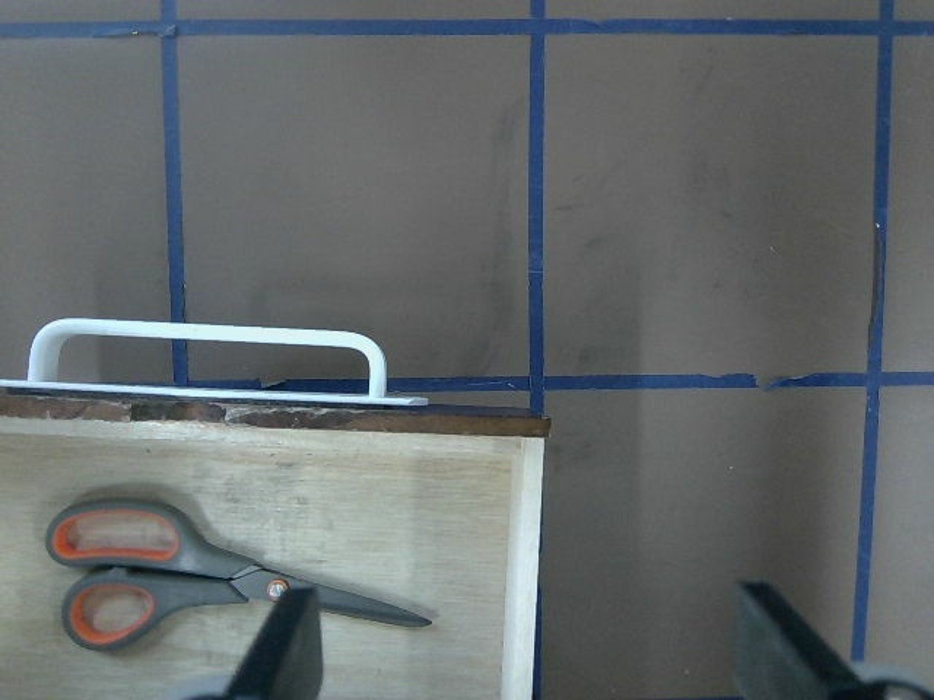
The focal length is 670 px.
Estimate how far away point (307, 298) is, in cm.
46.5
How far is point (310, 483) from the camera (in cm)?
35.4
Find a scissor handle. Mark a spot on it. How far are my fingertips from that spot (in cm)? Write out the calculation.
Where the fingertips would meet: pixel (521, 599), depth ≈ 16.0 cm
Scissor handle: pixel (111, 531), depth ≈ 34.5 cm
Ahead = object depth − fingertip depth = 34.5 − 16.0 = 18.5 cm
Right of the fingertips ≈ -19.7 cm
Down from the fingertips ≈ 3.5 cm
Straight-line distance = √(ahead² + right² + down²) = √(18.5² + (-19.7)² + 3.5²) = 27.3 cm
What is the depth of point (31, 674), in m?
0.359
